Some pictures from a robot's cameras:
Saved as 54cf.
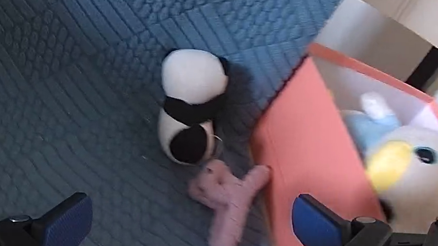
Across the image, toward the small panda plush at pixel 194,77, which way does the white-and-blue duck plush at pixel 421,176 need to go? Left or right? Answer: left
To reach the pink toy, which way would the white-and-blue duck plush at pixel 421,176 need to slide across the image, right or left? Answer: left
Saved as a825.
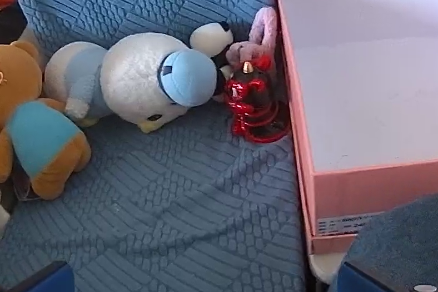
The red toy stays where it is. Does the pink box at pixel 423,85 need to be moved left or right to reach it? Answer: left
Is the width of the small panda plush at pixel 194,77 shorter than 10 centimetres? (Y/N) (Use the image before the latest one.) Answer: Y
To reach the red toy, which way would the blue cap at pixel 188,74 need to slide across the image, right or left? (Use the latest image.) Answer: right
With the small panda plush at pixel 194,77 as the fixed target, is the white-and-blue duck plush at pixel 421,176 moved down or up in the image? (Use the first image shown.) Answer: up
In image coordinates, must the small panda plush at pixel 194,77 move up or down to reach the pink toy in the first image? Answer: down
